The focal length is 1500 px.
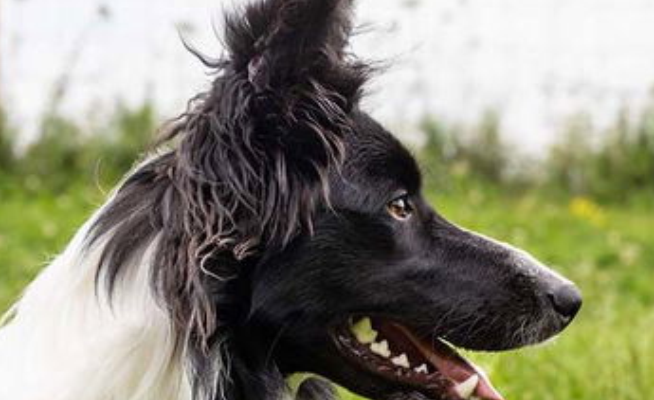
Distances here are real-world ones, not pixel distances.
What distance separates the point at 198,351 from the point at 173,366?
0.20 feet

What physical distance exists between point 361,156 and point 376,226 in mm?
140

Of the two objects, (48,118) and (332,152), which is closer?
(332,152)

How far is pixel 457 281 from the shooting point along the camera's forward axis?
297 cm

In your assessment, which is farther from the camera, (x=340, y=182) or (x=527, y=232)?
(x=527, y=232)

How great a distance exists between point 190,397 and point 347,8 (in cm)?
81

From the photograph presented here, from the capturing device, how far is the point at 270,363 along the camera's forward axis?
9.55ft

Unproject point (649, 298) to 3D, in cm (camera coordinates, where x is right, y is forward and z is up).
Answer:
(166, 770, -51)

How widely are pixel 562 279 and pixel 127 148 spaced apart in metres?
6.74

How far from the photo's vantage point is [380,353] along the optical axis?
298 centimetres

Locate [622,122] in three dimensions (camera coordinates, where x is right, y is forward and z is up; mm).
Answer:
(1939, 9783, 509)

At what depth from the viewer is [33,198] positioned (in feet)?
31.1

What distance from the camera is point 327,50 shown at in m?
2.82

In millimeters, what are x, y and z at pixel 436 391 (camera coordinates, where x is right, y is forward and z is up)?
(219, 2998, -382)

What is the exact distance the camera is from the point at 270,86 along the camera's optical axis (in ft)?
9.06

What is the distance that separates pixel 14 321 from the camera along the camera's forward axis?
2.98 meters

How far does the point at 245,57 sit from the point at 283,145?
18 cm

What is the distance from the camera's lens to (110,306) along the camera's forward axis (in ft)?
9.13

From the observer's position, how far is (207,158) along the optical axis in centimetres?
274

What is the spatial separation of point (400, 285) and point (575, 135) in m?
7.08
